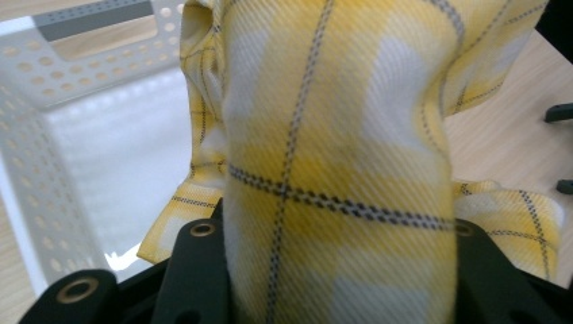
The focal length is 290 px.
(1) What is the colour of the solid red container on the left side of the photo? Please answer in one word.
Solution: White
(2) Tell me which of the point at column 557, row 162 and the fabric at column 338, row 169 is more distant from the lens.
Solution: The point at column 557, row 162.
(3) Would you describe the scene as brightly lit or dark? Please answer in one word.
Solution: Bright
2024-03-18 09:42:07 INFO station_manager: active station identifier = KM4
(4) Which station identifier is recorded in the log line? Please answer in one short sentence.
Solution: The recorded station identifier is KM4.
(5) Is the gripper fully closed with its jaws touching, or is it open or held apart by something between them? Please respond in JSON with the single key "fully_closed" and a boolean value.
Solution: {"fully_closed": false}
